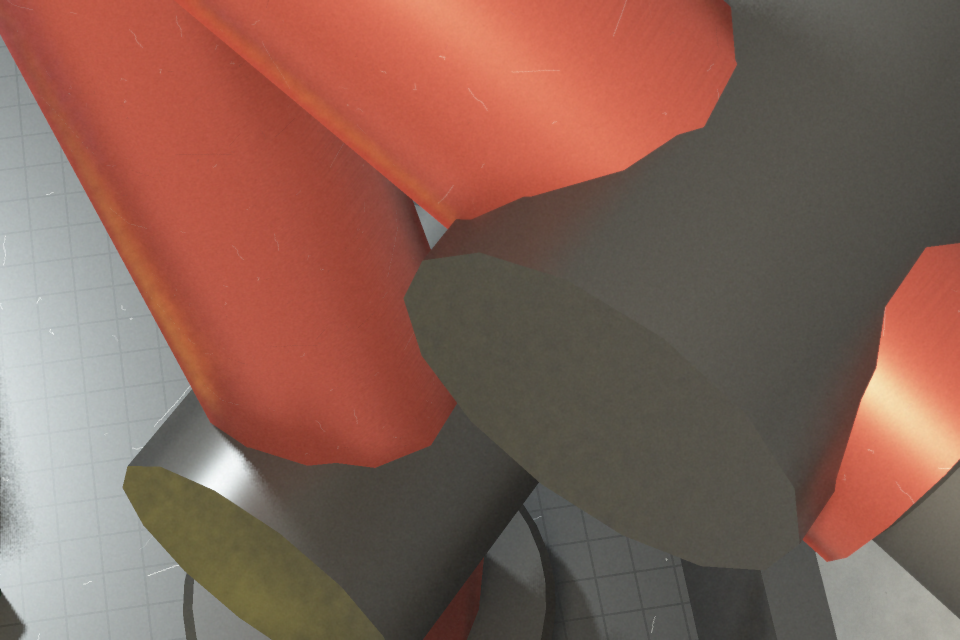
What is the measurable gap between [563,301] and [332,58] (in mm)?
73

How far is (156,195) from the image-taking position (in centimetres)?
58.9

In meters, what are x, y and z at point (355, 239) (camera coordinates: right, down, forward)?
(-0.034, -0.022, 0.624)

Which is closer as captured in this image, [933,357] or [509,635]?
[933,357]

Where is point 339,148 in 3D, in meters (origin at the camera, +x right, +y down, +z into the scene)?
(-0.037, -0.045, 0.603)

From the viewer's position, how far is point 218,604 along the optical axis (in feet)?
2.846

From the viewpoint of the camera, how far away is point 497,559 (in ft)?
2.887

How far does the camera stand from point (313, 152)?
59.3cm

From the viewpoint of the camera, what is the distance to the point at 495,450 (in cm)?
71.3

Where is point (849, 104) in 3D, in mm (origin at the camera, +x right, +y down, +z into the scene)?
(82, -48, 508)

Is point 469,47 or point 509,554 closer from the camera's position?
point 469,47

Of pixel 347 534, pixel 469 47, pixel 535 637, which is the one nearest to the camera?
pixel 469 47

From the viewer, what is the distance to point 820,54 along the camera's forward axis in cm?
51.2

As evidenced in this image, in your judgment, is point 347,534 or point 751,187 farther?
point 347,534

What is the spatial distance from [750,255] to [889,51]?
6.3cm

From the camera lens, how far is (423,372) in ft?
2.230

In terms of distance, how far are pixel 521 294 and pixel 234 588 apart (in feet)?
0.917

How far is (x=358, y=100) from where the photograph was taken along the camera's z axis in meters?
0.502

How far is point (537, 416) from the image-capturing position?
0.547 meters

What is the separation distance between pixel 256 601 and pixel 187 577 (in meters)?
0.136

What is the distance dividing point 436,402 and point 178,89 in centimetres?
16.9

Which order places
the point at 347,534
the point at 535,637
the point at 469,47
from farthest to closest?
the point at 535,637 > the point at 347,534 > the point at 469,47

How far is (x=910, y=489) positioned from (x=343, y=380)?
0.199 metres
